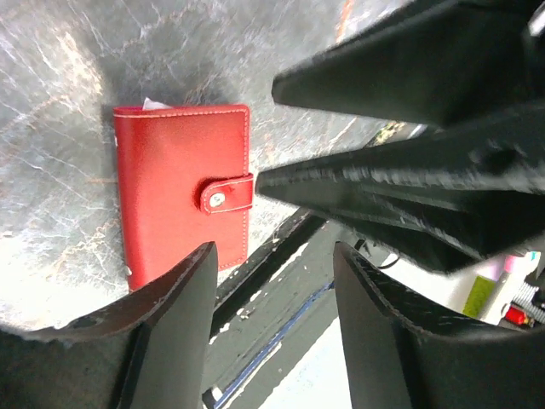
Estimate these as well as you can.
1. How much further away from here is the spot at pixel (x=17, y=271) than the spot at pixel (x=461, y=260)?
5.4 centimeters.
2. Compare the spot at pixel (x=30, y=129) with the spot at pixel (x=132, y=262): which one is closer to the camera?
The spot at pixel (x=30, y=129).
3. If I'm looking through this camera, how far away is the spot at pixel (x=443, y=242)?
13.1 centimeters.
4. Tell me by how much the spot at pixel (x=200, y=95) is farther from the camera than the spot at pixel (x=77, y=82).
4.0 centimeters.
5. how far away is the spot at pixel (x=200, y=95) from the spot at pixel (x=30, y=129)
8.6 centimeters.
